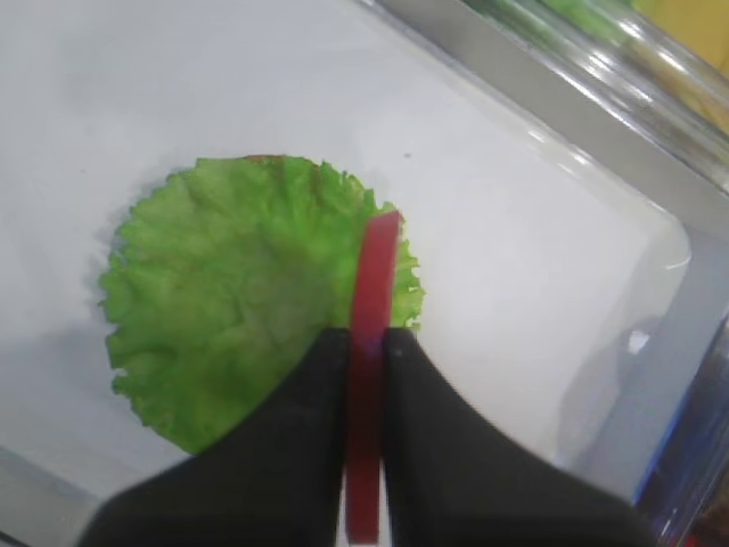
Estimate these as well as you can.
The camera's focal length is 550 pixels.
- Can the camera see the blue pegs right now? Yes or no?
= No
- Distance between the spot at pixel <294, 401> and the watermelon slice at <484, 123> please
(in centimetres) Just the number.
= Watermelon slice not found
- From the camera, how far is the lettuce leaf at <228, 308>? (in centimetres) Just the number.
= 20.4
